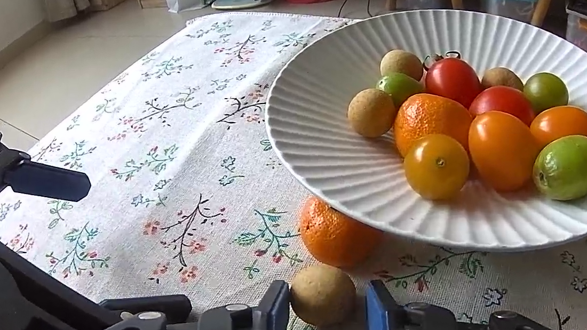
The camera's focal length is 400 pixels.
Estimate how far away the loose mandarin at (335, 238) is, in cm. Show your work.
True size ≈ 3.6 cm
Opposite edges: (298, 218), (369, 257)
Size in pixels = √((369 − 298)² + (257 − 218)²) = 81 px
Depth = focal length × true size ÷ size in pixels = 400 × 3.6 ÷ 81 = 17.8 cm
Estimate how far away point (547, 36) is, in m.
0.229
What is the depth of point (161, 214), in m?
0.219
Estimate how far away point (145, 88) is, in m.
0.328
